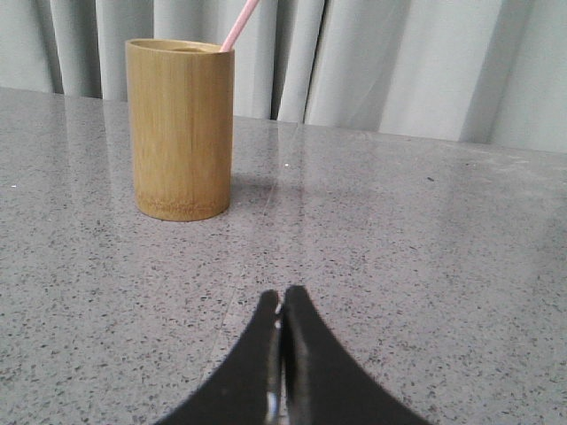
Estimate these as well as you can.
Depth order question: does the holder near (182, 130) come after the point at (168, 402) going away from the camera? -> yes
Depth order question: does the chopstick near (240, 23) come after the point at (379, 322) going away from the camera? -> yes
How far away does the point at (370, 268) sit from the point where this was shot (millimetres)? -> about 305 millimetres
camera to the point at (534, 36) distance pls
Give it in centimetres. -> about 61.0 centimetres
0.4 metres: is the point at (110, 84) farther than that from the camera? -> yes
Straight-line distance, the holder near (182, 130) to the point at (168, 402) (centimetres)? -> about 18.2 centimetres
